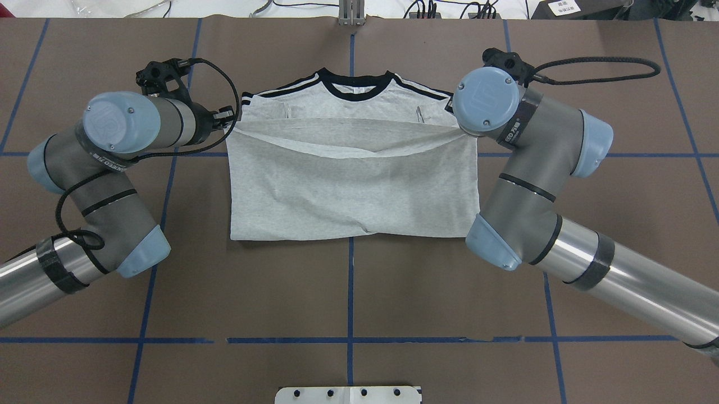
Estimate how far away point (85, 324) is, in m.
0.760
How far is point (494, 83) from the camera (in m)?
0.466
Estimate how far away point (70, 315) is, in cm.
76.4
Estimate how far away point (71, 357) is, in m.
0.739
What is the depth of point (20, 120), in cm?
91.7
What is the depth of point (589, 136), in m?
0.463
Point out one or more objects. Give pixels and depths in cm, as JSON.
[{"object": "aluminium frame post", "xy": [350, 12], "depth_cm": 99.2}]
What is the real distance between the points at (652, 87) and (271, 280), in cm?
102.5
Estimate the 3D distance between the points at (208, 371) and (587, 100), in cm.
103.9
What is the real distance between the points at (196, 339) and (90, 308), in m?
0.221
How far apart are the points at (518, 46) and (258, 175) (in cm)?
73.7
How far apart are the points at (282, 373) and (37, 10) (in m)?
1.273
